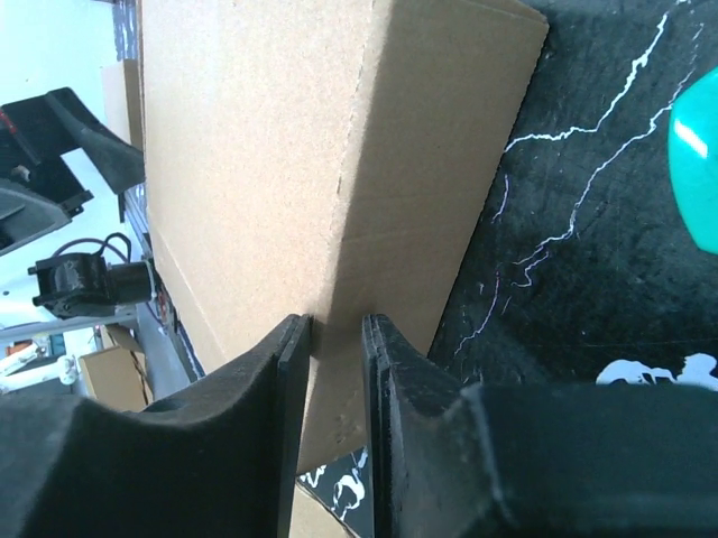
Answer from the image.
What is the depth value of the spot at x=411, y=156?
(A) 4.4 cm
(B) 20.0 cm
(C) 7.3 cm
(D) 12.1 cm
D
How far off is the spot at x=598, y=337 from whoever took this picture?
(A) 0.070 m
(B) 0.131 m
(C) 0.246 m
B
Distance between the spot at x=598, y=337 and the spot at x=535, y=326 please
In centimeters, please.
2.1 cm
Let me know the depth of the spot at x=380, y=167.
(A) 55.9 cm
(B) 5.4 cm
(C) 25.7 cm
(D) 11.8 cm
D
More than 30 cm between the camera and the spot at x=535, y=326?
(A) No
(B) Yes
A
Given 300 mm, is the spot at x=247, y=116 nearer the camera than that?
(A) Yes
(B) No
A
